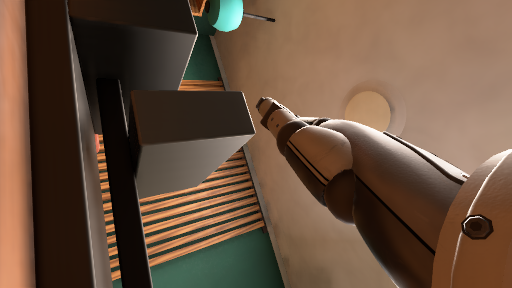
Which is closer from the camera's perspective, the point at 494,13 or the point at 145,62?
the point at 145,62

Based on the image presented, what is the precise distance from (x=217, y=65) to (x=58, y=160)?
4.612m

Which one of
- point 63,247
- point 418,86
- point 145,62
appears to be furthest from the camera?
point 418,86

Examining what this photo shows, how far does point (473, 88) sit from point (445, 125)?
0.913 feet

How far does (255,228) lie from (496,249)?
3.620 metres

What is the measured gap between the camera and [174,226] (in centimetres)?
303.7

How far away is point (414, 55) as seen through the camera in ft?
5.855

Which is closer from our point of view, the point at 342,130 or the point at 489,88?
the point at 342,130

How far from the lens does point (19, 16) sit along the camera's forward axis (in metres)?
0.111

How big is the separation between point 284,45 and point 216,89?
1.547 metres

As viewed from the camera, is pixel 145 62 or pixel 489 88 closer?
pixel 145 62

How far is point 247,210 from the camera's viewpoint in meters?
3.491

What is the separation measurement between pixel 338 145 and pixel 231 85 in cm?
437.0

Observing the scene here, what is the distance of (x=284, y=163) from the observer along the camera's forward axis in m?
3.251

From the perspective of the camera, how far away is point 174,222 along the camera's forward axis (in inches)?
117.00

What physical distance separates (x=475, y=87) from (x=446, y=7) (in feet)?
1.897

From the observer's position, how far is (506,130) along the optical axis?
1.420m

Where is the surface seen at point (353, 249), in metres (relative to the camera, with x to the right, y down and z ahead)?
(1.013, 1.096, 2.448)

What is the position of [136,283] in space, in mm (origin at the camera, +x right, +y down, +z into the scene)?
(-72, 84, 142)

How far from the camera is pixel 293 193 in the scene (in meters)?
3.161

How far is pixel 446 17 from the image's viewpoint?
1.599m

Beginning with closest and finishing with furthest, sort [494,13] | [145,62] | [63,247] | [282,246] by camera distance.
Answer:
[63,247] → [145,62] → [494,13] → [282,246]

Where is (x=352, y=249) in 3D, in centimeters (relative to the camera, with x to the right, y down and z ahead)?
(100.7, 110.1, 245.9)
